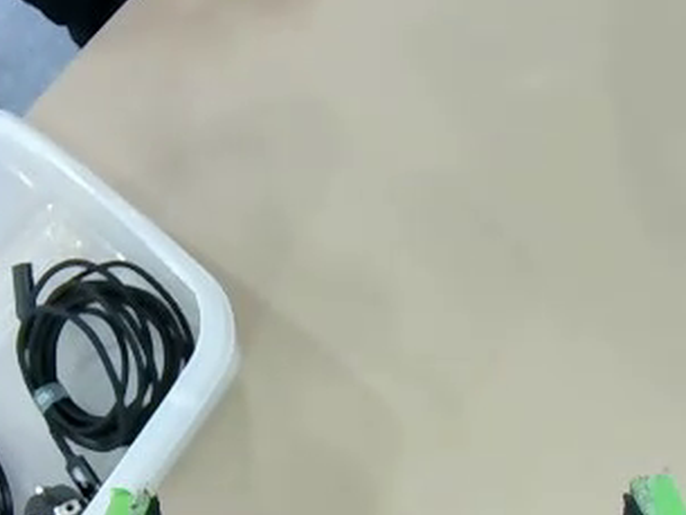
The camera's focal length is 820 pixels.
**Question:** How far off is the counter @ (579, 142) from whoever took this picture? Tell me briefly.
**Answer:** 476 mm.

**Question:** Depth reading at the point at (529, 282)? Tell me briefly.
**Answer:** That's 460 mm.

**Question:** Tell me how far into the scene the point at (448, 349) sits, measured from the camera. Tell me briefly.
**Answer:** Somewhere near 458 mm.

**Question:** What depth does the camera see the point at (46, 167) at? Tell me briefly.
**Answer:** It's roughly 412 mm from the lens.

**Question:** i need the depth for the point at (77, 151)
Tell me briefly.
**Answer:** Depth: 524 mm.

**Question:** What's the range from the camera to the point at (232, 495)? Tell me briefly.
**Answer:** 455 mm or so.

